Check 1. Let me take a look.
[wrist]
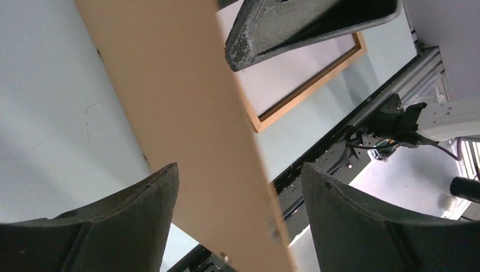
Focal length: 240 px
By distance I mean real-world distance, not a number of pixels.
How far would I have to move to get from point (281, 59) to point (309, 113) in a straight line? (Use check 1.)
135 mm
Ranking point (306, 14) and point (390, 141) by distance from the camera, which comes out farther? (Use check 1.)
point (390, 141)
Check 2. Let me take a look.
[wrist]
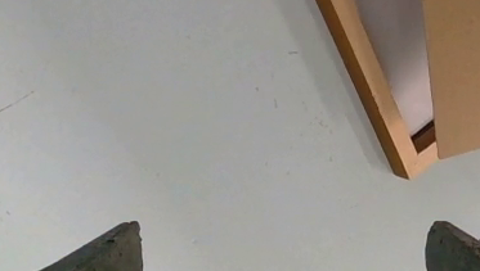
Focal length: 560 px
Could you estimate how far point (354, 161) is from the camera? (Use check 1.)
608 mm
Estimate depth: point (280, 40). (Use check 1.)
116 mm
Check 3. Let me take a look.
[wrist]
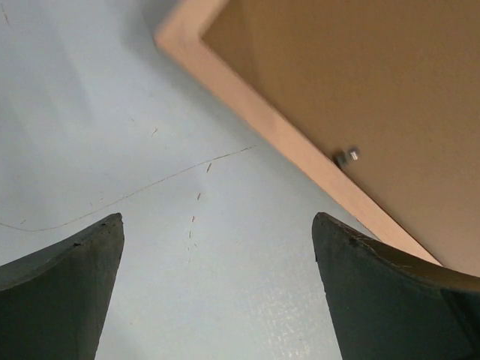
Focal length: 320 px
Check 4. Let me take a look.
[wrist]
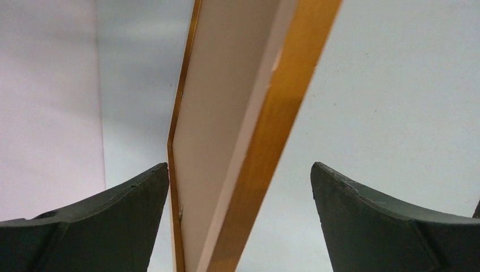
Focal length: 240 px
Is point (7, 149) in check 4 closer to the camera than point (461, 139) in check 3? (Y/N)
N
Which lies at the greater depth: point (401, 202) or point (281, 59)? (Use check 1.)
point (401, 202)
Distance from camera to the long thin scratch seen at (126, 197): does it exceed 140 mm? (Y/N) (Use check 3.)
Y
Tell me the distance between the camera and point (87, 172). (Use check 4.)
610 mm
